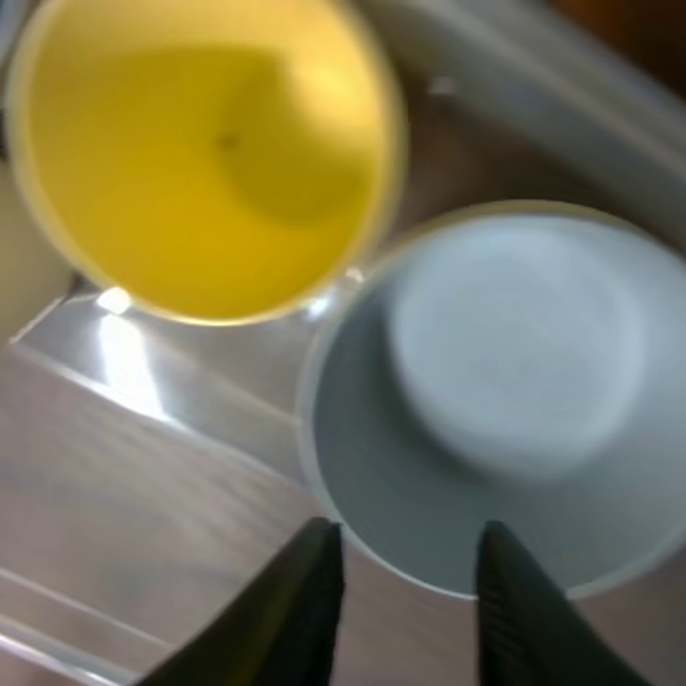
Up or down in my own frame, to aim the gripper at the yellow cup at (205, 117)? up
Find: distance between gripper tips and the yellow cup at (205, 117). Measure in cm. 15.0
